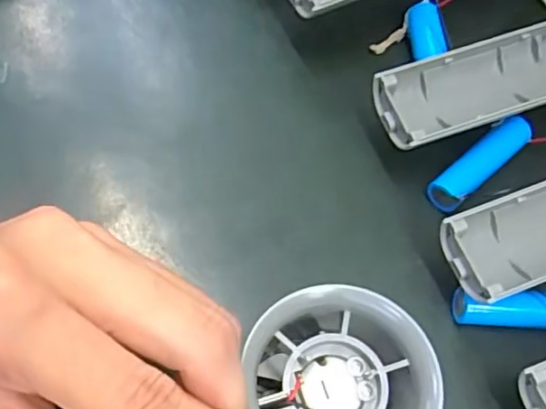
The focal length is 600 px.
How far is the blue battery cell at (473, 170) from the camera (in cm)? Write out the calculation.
Edge pixels: (432, 206), (527, 119)
True size ≈ 5.4 cm
Size in pixels = √((527 − 432)² + (206 − 119)²) = 129 px
Depth = focal length × true size ÷ size in pixels = 600 × 5.4 ÷ 129 = 25.1 cm
